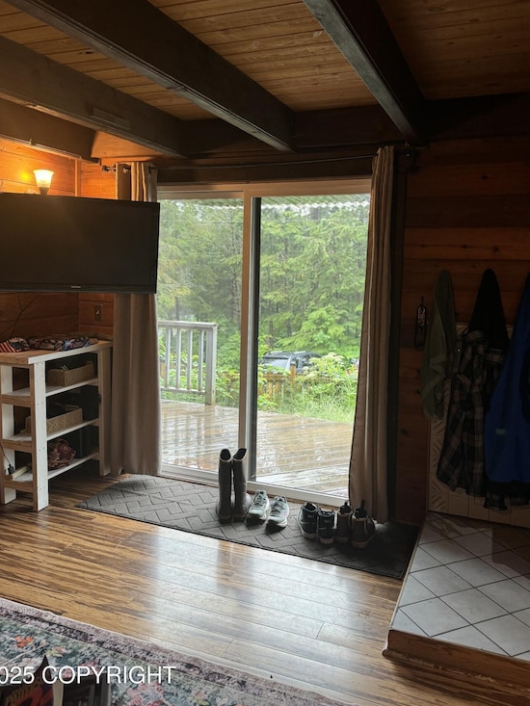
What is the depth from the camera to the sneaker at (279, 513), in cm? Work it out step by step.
Edges: (281, 496), (275, 531)
Actual size across the line of sight ≈ 20.4 cm
Size in the image = √((281 - 275)² + (531 - 496)²) = 36 px
Focal length ≈ 560 px
Depth = focal length · actual size / size in the image = 560 · 20.4 / 36 = 317.3 cm
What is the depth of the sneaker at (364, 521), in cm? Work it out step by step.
Edges: (362, 500), (361, 548)
Actual size across the line of sight ≈ 24.8 cm
Size in the image = √((362 - 361)² + (548 - 500)²) = 48 px
Depth = focal length · actual size / size in the image = 560 · 24.8 / 48 = 289.3 cm
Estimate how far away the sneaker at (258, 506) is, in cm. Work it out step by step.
Edges: (264, 490), (252, 526)
Actual size across the line of sight ≈ 21.8 cm
Size in the image = √((264 - 252)² + (526 - 490)²) = 38 px
Depth = focal length · actual size / size in the image = 560 · 21.8 / 38 = 321.3 cm
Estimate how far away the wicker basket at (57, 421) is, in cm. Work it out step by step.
Edges: (24, 431), (82, 411)
Actual size across the line of sight ≈ 38.4 cm
Size in the image = √((82 - 24)² + (431 - 411)²) = 61 px
Depth = focal length · actual size / size in the image = 560 · 38.4 / 61 = 352.5 cm
